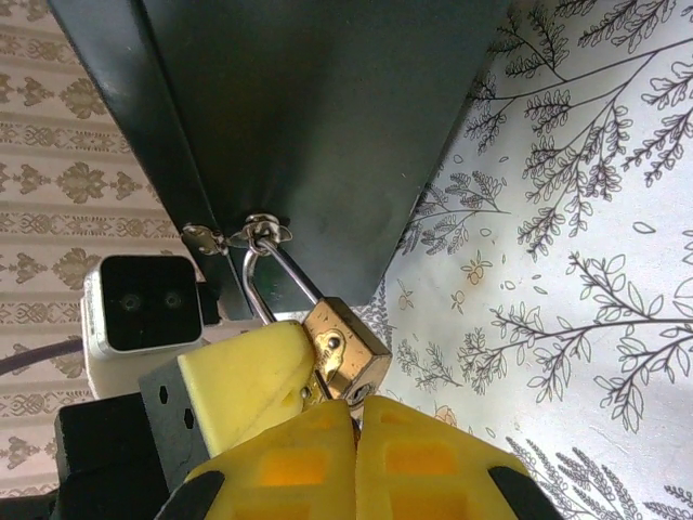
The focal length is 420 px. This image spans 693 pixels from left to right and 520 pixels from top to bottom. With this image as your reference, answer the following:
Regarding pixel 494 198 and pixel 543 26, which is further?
pixel 494 198

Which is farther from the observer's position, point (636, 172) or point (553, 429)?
point (553, 429)

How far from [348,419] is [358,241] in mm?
117

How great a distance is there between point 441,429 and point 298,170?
0.303 ft

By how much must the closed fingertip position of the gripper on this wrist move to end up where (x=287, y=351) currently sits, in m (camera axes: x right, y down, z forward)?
(-0.018, -0.010, 0.023)

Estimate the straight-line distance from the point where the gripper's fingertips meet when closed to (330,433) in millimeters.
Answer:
20

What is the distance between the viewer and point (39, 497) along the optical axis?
0.192 m

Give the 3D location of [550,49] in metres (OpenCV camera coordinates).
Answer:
(0.063, -0.066, 0.131)

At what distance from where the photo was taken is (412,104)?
122 mm

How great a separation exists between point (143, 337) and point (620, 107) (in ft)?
0.610

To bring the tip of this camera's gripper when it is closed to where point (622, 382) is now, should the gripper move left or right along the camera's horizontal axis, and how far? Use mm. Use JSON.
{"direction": "right", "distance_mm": 69}

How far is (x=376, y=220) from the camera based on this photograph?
0.582 ft

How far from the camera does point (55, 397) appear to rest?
26.15 inches

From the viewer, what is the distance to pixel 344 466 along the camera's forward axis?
65mm

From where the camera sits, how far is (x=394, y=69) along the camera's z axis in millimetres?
110

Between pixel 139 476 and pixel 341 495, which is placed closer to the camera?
pixel 341 495

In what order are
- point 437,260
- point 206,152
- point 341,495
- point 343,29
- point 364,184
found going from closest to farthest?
point 341,495, point 343,29, point 206,152, point 364,184, point 437,260

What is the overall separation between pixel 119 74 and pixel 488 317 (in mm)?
137

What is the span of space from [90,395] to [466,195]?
2.392ft

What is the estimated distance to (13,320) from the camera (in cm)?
65.2

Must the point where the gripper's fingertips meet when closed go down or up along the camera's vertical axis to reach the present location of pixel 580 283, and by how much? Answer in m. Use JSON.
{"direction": "up", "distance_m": 0.029}

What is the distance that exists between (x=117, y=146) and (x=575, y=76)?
0.760m

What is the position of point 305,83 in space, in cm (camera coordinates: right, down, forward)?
(-1.1, -4.5, 10.9)

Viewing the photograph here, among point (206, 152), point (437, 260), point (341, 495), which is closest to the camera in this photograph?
point (341, 495)

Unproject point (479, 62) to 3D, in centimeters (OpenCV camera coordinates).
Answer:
(3.4, -5.2, 11.1)

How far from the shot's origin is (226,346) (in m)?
0.120

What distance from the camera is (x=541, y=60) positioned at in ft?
0.441
